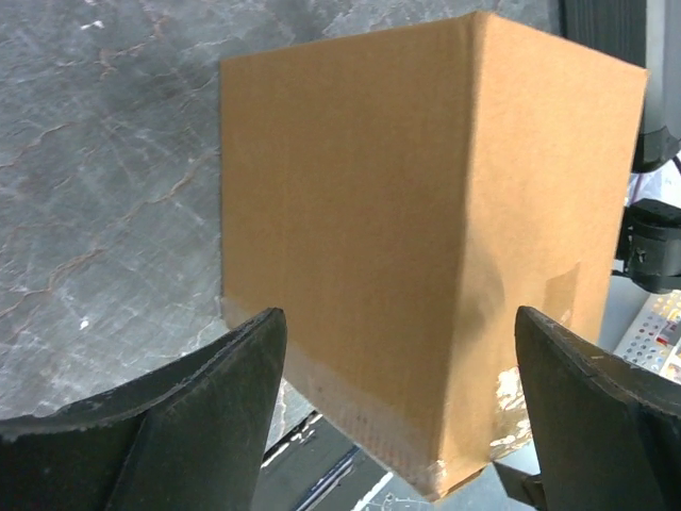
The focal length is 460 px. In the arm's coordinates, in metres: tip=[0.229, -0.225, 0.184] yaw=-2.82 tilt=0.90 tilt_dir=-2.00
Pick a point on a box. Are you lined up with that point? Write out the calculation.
Box: at (429, 141)
Going straight down, the gripper lands at: (210, 229)
Gap right in the image ≈ 0.012 m
Gap up in the image ≈ 0.054 m
Image right, in the arm's axes = (cos(yaw), sin(yaw)) = (cos(-2.82), sin(-2.82)) = (-0.949, -0.316)
Image up, in the arm's axes = (-sin(yaw), cos(yaw)) = (0.316, -0.949)
Move = gap right × image right + gap up × image up = 0.012 × (-0.949, -0.316) + 0.054 × (0.316, -0.949) = (0.006, -0.055) m
New position = tip + move = (0.229, -0.225) + (0.006, -0.055) = (0.235, -0.280) m
Distance to move = √(0.006² + (-0.055)²) = 0.055 m
Lined up (within 0.02 m)? 0.055 ≥ 0.02, so no
